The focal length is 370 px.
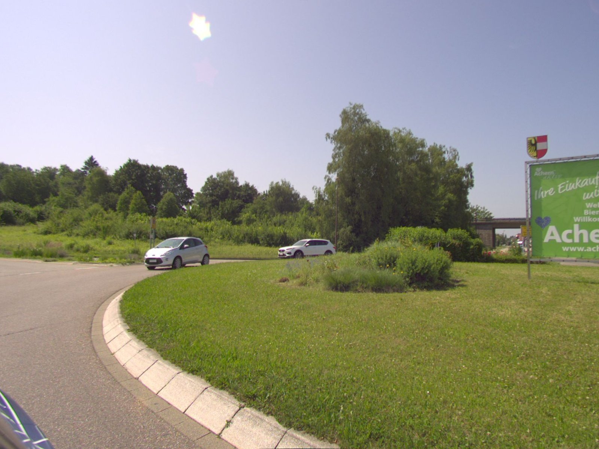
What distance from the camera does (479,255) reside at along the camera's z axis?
1939cm

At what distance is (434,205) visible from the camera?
51.5 m

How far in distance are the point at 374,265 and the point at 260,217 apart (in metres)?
66.5

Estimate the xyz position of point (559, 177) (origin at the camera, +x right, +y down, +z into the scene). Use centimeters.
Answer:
(694, -122, 984)

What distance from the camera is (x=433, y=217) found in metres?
62.2

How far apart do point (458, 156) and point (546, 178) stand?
73889 millimetres

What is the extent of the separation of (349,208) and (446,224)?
2627cm

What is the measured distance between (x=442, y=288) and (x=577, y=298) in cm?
258

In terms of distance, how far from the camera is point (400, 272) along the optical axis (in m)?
8.53

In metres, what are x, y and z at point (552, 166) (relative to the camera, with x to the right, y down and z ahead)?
(6.81, -1.52, 9.92)

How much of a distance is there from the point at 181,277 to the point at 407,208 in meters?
46.8

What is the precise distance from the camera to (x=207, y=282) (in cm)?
1004

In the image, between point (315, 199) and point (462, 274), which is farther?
point (315, 199)

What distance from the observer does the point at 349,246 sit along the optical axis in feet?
152

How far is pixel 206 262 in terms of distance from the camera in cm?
1942

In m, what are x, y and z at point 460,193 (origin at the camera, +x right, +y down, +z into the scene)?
(30.31, -5.73, 69.75)

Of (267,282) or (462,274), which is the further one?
(462,274)

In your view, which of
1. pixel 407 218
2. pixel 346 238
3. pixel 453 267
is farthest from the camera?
pixel 407 218

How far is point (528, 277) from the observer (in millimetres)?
10368

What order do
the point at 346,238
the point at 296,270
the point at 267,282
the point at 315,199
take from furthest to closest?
the point at 315,199, the point at 346,238, the point at 296,270, the point at 267,282

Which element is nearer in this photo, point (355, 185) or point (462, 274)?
point (462, 274)

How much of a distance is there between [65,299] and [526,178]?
1214 cm

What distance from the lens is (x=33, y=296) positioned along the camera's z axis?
9385 millimetres
